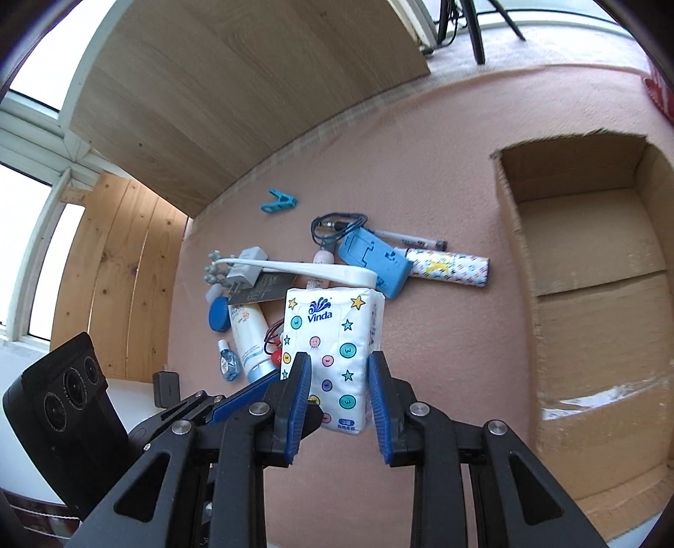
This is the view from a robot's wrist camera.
Operator: Need the farther of pixel column 398, row 151 and pixel column 171, row 215 from the camera.
Robot: Pixel column 171, row 215
Operator: Report the depth value at pixel column 429, row 455.
Robot: 5.8cm
Operator: farther from camera: pixel column 160, row 102 than pixel column 159, row 135? Yes or no?
Robot: No
Operator: Work out how far pixel column 361, row 388 is from the camera's viewpoint.
Robot: 11.5cm
Operator: Has pixel column 303, row 108 got more than 70cm of space between it and the camera? Yes or no?
Robot: No
Operator: Calculate the distance from pixel column 171, row 215 to pixel column 159, row 135.
Robot: 22.7cm
